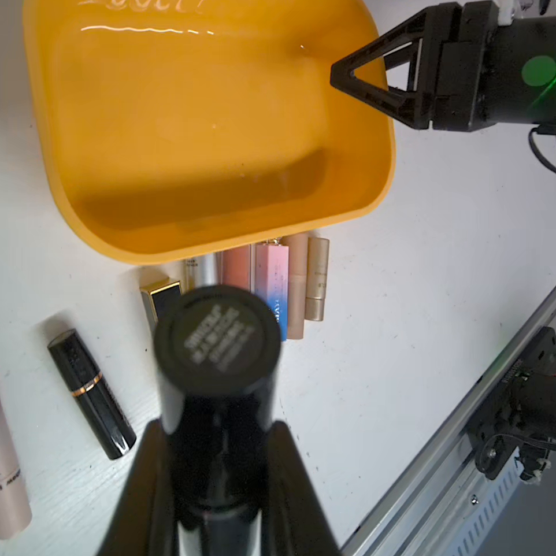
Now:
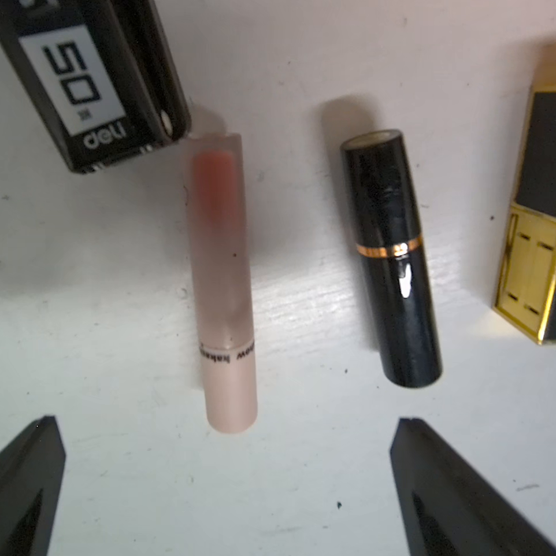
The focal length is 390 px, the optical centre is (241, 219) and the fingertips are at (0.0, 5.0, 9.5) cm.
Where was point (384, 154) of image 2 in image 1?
[66, 345]
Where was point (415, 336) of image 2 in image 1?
[111, 426]
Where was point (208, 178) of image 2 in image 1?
out of view
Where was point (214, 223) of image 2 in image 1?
out of view
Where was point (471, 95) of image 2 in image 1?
[114, 298]
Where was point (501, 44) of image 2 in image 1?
[121, 273]
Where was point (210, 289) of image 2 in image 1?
out of view
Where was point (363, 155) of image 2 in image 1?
[56, 349]
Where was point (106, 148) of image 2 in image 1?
out of view
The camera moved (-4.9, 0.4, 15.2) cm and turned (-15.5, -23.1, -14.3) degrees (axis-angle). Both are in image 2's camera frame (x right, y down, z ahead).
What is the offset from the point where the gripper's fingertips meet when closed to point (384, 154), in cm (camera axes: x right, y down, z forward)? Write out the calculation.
Match in image 1: (66, 345)
Lens distortion: small
With the camera's turn undone = (66, 345) rotated by (15.5, 23.1, 14.3) degrees = (226, 206)
Disparity in x = 226 - 384 = -158 px
Pixels from centre = 226 - 241 = -15 px
Depth = (focal length * move right - pixels from centre * move ahead) / disparity = (390 * (-4.9) - (-15) * 15.2) / (-158) = (-1911 - (-228)) / (-158) = -1683 / (-158) = 10.7 cm
Right of the camera = (x - centre x) * depth / focal length = (384 - 241) * 10.7 / 390 = 3.9 cm
Down from the camera = (y - centre y) * depth / focal length = (154 - 219) * 10.7 / 390 = -1.8 cm
From the fingertips = (right, down, depth) - fingertips = (3.9, -1.8, 10.7) - (0.0, 5.0, 9.5) = (3.9, -6.8, 1.2) cm
Between the fingers? no
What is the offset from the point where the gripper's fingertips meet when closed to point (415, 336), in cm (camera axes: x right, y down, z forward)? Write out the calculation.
Match in image 1: (111, 426)
Lens distortion: small
With the camera's turn undone = (111, 426) rotated by (15.5, 23.1, 14.3) degrees = (248, 283)
Disparity in x = 248 - 415 = -167 px
Pixels from centre = 248 - 241 = 7 px
Depth = (focal length * move right - pixels from centre * move ahead) / disparity = (390 * (-4.9) - 7 * 15.2) / (-167) = (-1911 - 106.4) / (-167) = -2017.4 / (-167) = 12.1 cm
Right of the camera ~ 5.4 cm
Down from the camera ~ 3.4 cm
From the fingertips = (right, down, depth) - fingertips = (5.4, 3.4, 12.1) - (0.0, 5.0, 9.5) = (5.4, -1.6, 2.6) cm
Between the fingers? no
